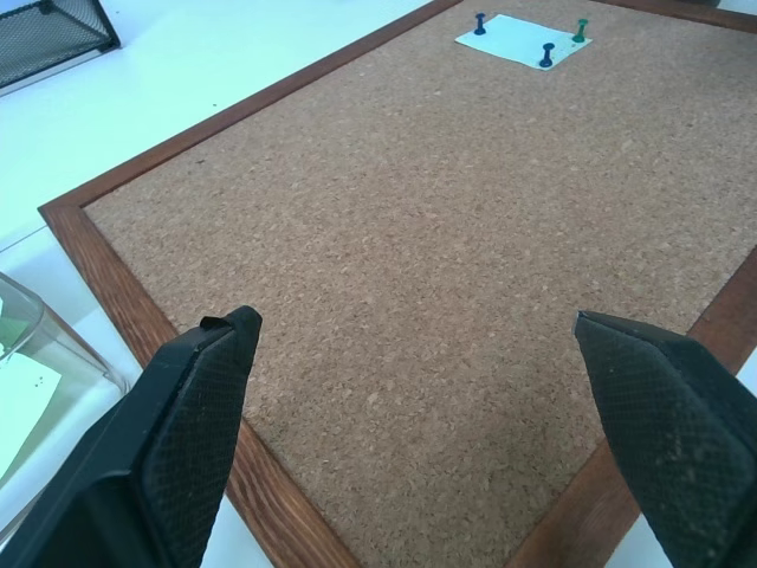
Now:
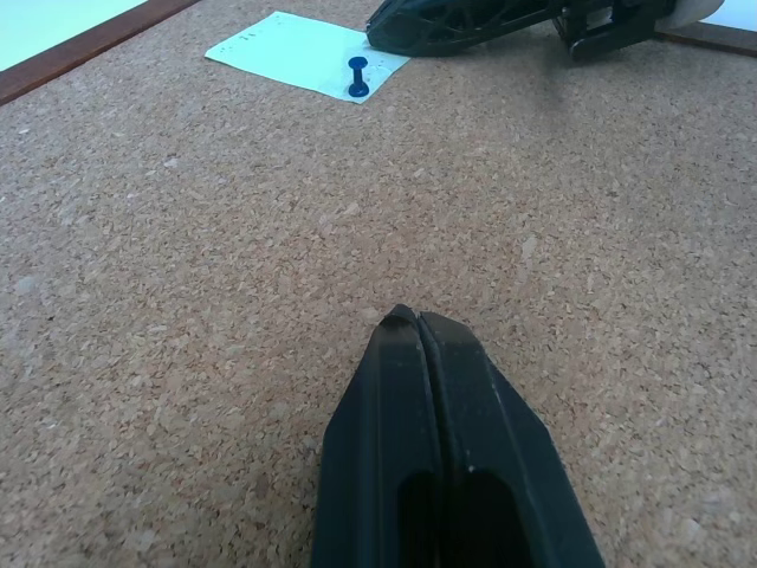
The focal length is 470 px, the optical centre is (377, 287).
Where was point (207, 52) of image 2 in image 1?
[456, 39]
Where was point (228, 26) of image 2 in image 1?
[469, 23]
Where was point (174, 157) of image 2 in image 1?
[439, 91]
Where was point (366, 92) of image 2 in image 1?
[550, 65]
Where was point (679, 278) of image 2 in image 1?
[711, 165]
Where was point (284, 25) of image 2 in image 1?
[503, 23]
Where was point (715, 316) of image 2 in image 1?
[723, 181]
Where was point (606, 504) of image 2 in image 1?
[629, 236]
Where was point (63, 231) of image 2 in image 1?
[387, 117]
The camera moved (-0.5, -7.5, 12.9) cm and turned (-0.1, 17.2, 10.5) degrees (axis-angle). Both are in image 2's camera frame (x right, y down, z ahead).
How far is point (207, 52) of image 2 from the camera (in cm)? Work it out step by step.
Same point in image 1: (456, 39)
Lens distortion: small
With the camera's turn undone = (456, 39) rotated by (0.1, -17.2, -10.5) degrees = (267, 38)
Parallax in x = 267 - 207 = 60 px
Pixels from centre = 267 - 377 = -110 px
Depth = (focal length × move right - pixels from centre × move ahead) / parallax = (470 × (-0.5) - (-110) × 12.9) / 60 = (-235 - (-1419)) / 60 = 1184 / 60 = 19.7 cm
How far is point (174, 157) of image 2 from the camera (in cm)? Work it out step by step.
Same point in image 1: (439, 91)
Lens distortion: small
With the camera's turn undone = (439, 91) rotated by (0.1, -17.2, -10.5) degrees = (260, 92)
Parallax in x = 260 - 174 = 86 px
Pixels from centre = 260 - 377 = -117 px
Depth = (focal length × move right - pixels from centre × move ahead) / parallax = (470 × (-0.5) - (-117) × 12.9) / 86 = (-235 - (-1509.3)) / 86 = 1274.3 / 86 = 14.8 cm
